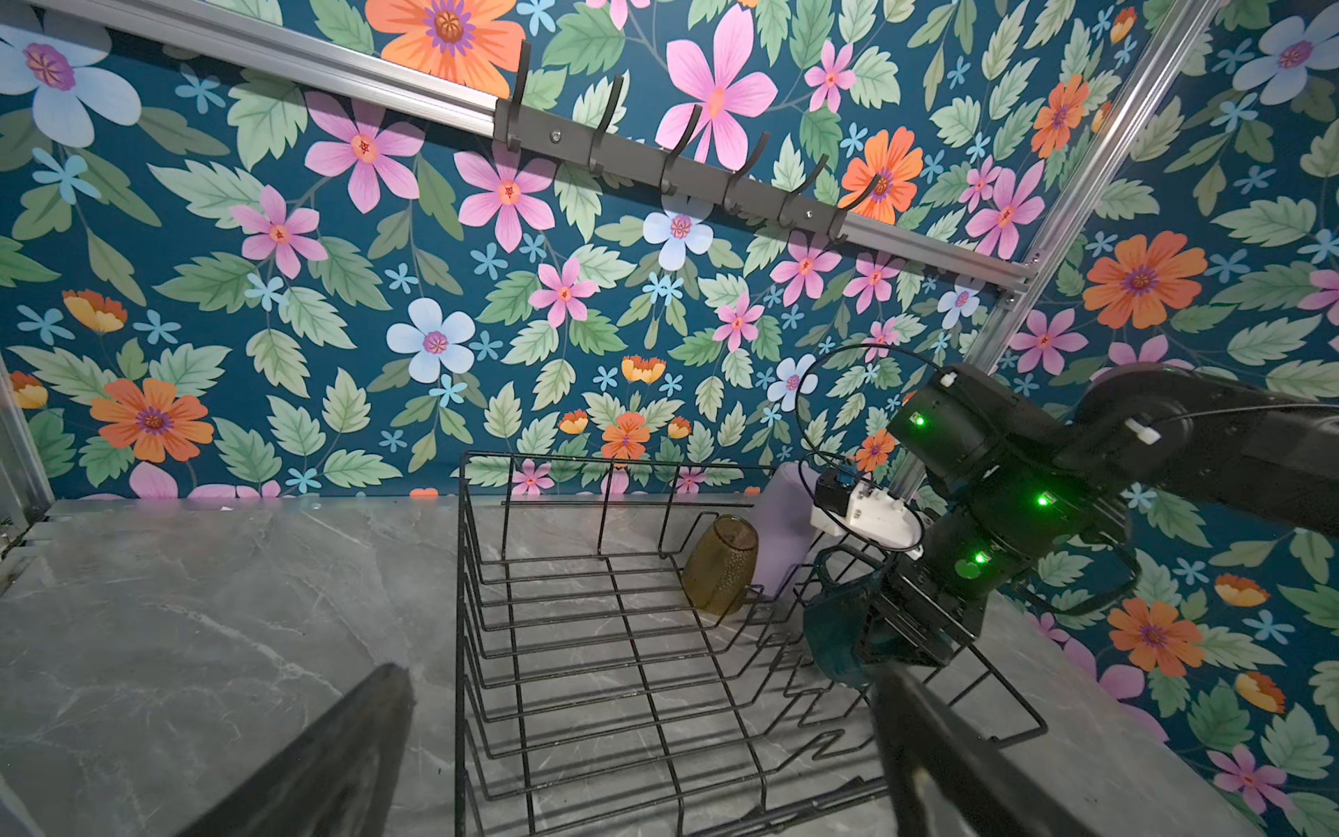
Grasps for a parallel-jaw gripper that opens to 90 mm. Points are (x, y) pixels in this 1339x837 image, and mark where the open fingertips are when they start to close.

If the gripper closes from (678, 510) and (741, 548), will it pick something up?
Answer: No

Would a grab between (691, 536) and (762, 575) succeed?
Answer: Yes

